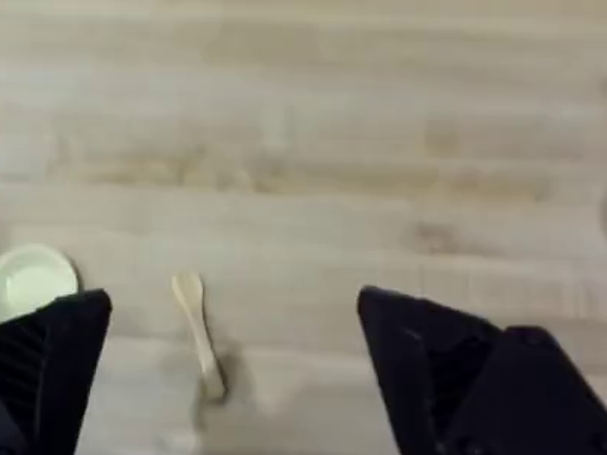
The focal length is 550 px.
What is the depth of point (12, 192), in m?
0.491
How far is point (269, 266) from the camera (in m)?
0.463
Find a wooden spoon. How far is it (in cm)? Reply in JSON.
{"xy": [187, 284], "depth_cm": 45.9}
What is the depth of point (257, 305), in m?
0.455
